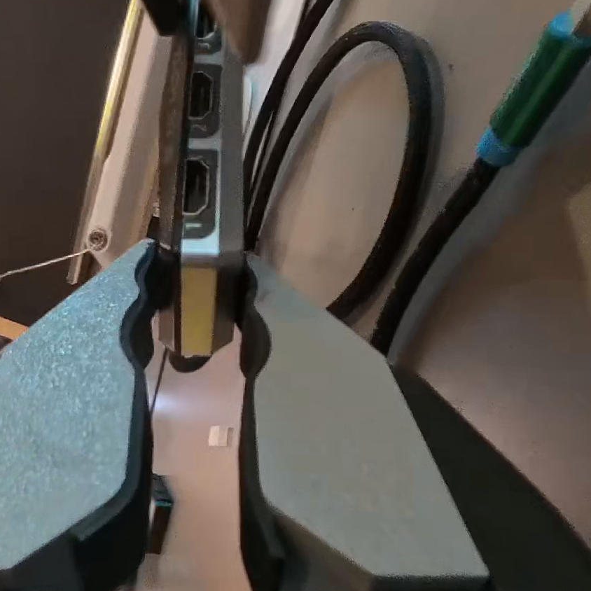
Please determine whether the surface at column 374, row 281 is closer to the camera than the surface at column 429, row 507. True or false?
false

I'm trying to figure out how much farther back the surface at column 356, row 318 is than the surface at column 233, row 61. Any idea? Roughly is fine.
8 centimeters

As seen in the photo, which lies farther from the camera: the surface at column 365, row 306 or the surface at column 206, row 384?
the surface at column 206, row 384

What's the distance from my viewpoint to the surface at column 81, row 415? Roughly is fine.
8 centimeters

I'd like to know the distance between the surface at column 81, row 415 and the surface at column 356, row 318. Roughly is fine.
15 centimeters

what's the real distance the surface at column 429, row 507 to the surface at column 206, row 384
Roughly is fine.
31 centimeters

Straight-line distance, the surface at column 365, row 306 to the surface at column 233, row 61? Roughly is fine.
11 centimeters

